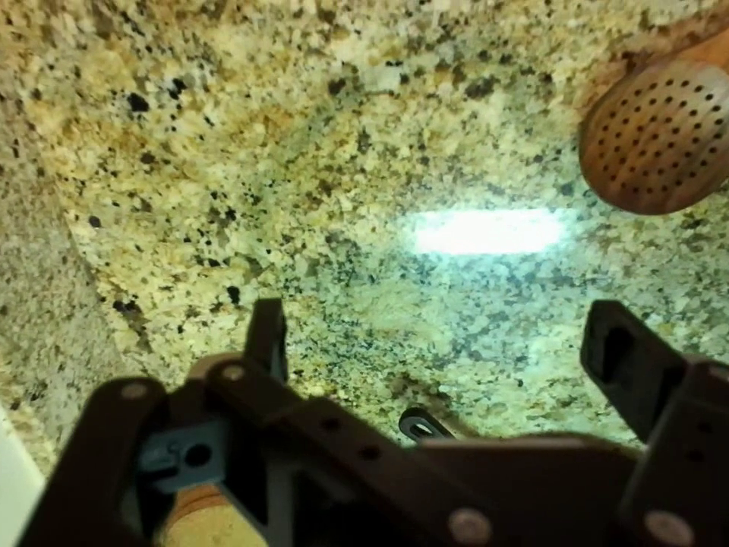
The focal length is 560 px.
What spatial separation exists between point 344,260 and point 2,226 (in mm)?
207

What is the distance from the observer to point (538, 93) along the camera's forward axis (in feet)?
1.011

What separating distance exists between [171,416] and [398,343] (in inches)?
12.64

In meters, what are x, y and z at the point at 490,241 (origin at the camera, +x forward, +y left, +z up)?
(0.361, -0.080, 0.021)

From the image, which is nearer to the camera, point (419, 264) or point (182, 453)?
point (182, 453)

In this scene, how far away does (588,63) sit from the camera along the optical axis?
0.977 ft

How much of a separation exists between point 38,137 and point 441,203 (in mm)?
258

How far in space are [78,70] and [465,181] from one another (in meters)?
0.240

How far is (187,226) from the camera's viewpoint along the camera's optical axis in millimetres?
374

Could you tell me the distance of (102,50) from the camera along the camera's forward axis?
31.5 cm

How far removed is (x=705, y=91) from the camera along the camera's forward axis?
11.33 inches

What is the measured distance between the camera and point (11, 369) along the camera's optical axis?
1.050 ft

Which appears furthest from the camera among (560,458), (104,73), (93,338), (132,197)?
(93,338)

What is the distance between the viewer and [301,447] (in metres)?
0.090

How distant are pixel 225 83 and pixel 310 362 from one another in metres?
0.217

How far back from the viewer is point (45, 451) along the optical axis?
14.21 inches

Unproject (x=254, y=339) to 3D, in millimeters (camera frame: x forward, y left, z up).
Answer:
(133, 27, -16)

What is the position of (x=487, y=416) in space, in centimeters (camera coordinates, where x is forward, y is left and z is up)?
(44.6, -9.7, -11.3)

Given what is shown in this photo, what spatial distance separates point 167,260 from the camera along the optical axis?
392 millimetres

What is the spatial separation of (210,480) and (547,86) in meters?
0.274

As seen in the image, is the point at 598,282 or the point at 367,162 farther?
the point at 598,282

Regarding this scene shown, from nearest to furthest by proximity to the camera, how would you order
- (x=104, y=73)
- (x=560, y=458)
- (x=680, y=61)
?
(x=560, y=458) → (x=680, y=61) → (x=104, y=73)

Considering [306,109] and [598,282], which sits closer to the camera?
[306,109]
